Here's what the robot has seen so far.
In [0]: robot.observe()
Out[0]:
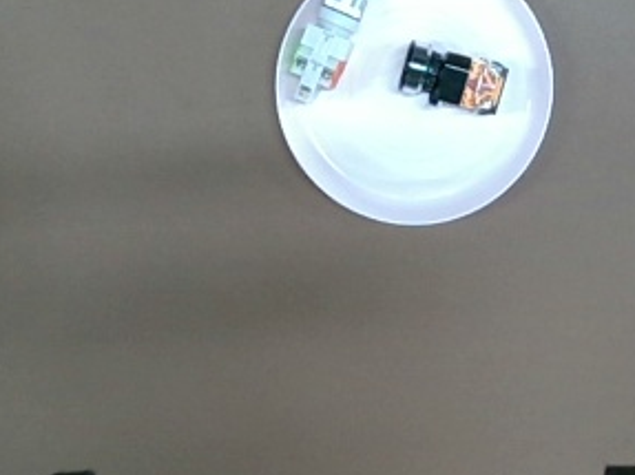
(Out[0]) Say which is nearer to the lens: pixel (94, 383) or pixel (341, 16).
Pixel (341, 16).

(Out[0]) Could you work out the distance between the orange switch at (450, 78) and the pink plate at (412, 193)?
8.7 centimeters.

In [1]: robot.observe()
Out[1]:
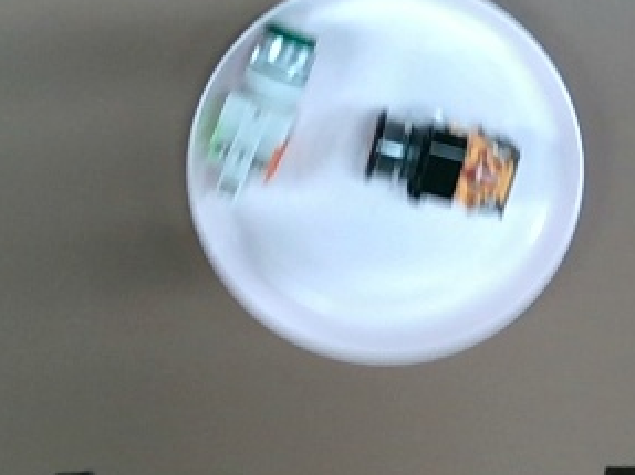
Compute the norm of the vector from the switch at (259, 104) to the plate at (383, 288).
11.6 centimeters.

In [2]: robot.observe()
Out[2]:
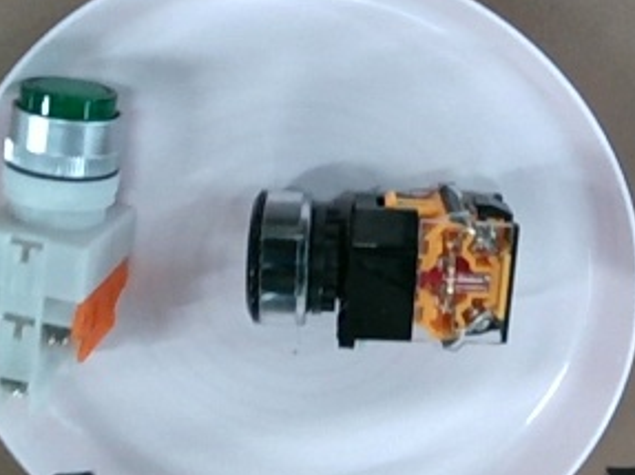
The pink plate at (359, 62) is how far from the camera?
22.6 centimeters.

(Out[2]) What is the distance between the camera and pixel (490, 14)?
20.9 centimeters.

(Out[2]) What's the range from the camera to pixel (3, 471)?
28.5 centimeters.

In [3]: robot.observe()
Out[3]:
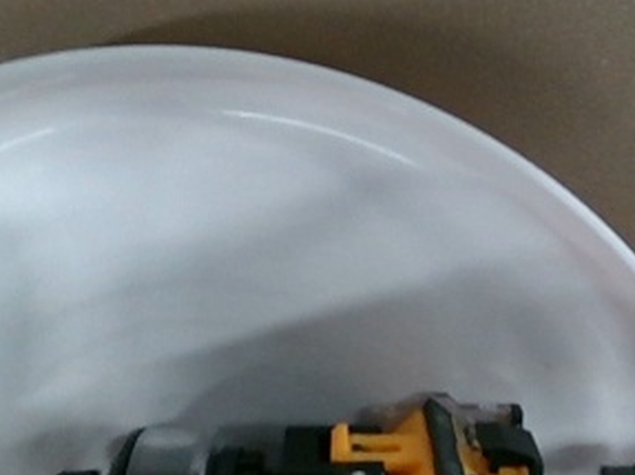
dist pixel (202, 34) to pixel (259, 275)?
4.2 centimeters.

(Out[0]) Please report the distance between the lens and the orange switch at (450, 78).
54.8 centimeters.

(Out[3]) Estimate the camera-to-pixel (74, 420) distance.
16.1 centimeters.

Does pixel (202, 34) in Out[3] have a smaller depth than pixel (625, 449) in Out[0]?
Yes.

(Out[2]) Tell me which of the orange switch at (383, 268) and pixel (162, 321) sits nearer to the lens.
The orange switch at (383, 268).

